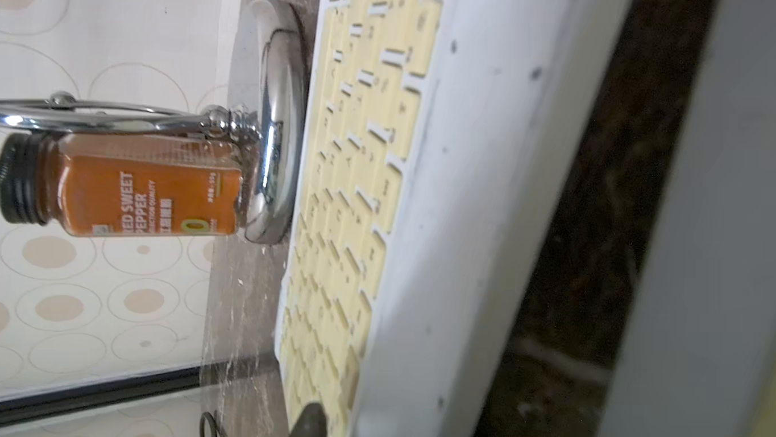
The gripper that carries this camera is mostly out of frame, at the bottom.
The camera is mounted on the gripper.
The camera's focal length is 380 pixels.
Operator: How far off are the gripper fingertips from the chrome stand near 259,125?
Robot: approx 151 millimeters
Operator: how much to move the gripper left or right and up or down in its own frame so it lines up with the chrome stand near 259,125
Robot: left by 64 millimeters, up by 30 millimeters
